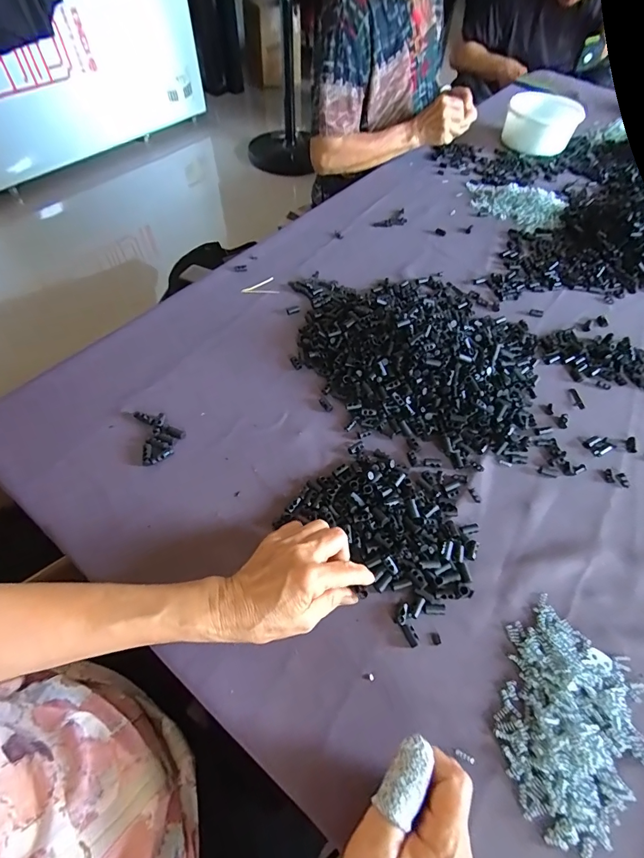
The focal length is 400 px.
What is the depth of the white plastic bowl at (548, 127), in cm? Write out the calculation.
Edges: (504, 119), (584, 119)
Real size ≈ 18.8 cm
Size in pixels = 584 - 504 = 80 px
Distance = focal length · real size / size in pixels = 400 · 18.8 / 80 = 94.0 cm
